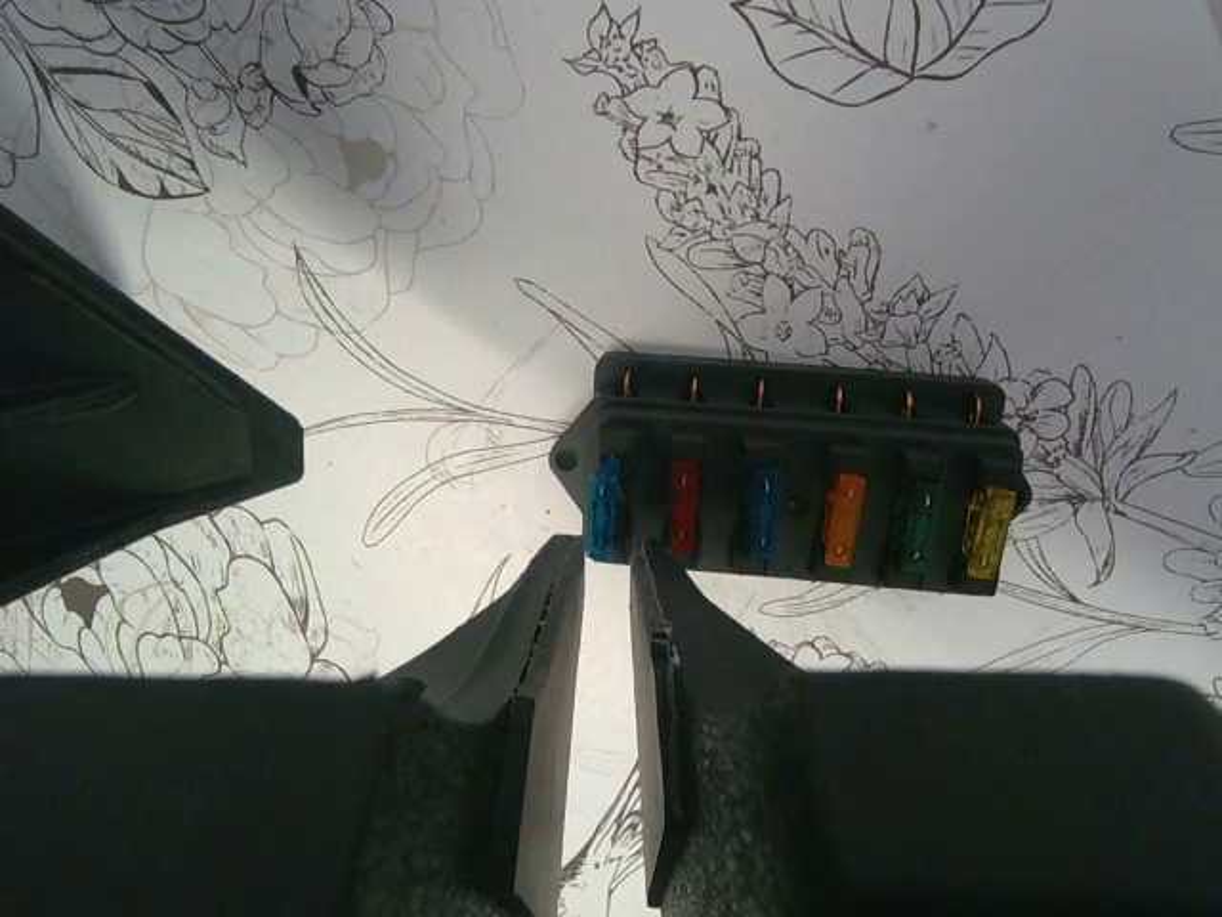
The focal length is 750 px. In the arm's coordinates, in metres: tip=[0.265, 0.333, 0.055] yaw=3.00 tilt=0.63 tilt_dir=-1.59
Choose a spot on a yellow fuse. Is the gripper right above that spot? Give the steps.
Yellow fuse: pixel (990, 511)
Where the gripper would land: (599, 523)
Error right in the picture ~ 0.083 m
Error up in the picture ~ 0.006 m
Picture right, in the arm's axes = (cos(yaw), sin(yaw)) = (cos(3.00), sin(3.00)) = (-0.990, 0.141)
Picture up, in the arm's axes = (-sin(yaw), cos(yaw)) = (-0.141, -0.990)
Move = error right * picture right + error up * picture up = 0.083 * (-0.990, 0.141) + 0.006 * (-0.141, -0.990) = (-0.083, 0.006) m
Target = tip + move = (0.265, 0.333) + (-0.083, 0.006) = (0.182, 0.339) m
Length of the move = sqrt((-0.083)**2 + 0.006**2) = 0.083 m
Lined up (within 0.02 m)? 0.083 >= 0.02, so no
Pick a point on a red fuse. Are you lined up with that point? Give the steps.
Red fuse: pixel (684, 472)
Where the gripper would land: (599, 523)
Error right in the picture ~ 0.019 m
Error up in the picture ~ 0.012 m
Picture right, in the arm's axes = (cos(yaw), sin(yaw)) = (cos(3.00), sin(3.00)) = (-0.990, 0.141)
Picture up, in the arm's axes = (-sin(yaw), cos(yaw)) = (-0.141, -0.990)
Move = error right * picture right + error up * picture up = 0.019 * (-0.990, 0.141) + 0.012 * (-0.141, -0.990) = (-0.021, -0.009) m
Target = tip + move = (0.265, 0.333) + (-0.021, -0.009) = (0.244, 0.324) m
Length of the move = sqrt((-0.021)**2 + (-0.009)**2) = 0.023 m
Lined up (within 0.02 m)? 0.023 >= 0.02, so no
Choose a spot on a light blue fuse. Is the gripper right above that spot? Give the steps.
Light blue fuse: pixel (608, 478)
Where the gripper would land: (599, 523)
Error right in the picture ~ 0.002 m
Error up in the picture ~ 0.010 m
Picture right, in the arm's axes = (cos(yaw), sin(yaw)) = (cos(3.00), sin(3.00)) = (-0.990, 0.141)
Picture up, in the arm's axes = (-sin(yaw), cos(yaw)) = (-0.141, -0.990)
Move = error right * picture right + error up * picture up = 0.002 * (-0.990, 0.141) + 0.010 * (-0.141, -0.990) = (-0.003, -0.010) m
Target = tip + move = (0.265, 0.333) + (-0.003, -0.010) = (0.262, 0.323) m
Length of the move = sqrt((-0.003)**2 + (-0.010)**2) = 0.010 m
Lined up (within 0.02 m)? 0.010 < 0.02, so yes
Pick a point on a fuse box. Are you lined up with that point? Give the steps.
Fuse box: pixel (770, 469)
Where the gripper would land: (599, 523)
Error right in the picture ~ 0.036 m
Error up in the picture ~ 0.013 m
Picture right, in the arm's axes = (cos(yaw), sin(yaw)) = (cos(3.00), sin(3.00)) = (-0.990, 0.141)
Picture up, in the arm's axes = (-sin(yaw), cos(yaw)) = (-0.141, -0.990)
Move = error right * picture right + error up * picture up = 0.036 * (-0.990, 0.141) + 0.013 * (-0.141, -0.990) = (-0.037, -0.008) m
Target = tip + move = (0.265, 0.333) + (-0.037, -0.008) = (0.228, 0.325) m
Length of the move = sqrt((-0.037)**2 + (-0.008)**2) = 0.038 m
Lined up (within 0.02 m)? 0.038 >= 0.02, so no
